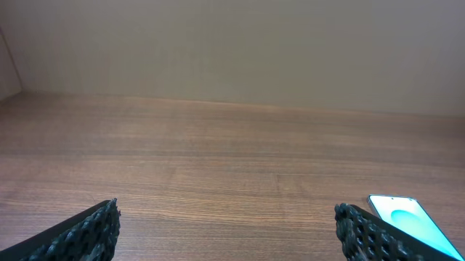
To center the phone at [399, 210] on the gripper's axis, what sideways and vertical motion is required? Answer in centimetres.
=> 23.2 centimetres right, 17.0 centimetres down
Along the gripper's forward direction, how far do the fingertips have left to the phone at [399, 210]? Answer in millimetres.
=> 172 millimetres
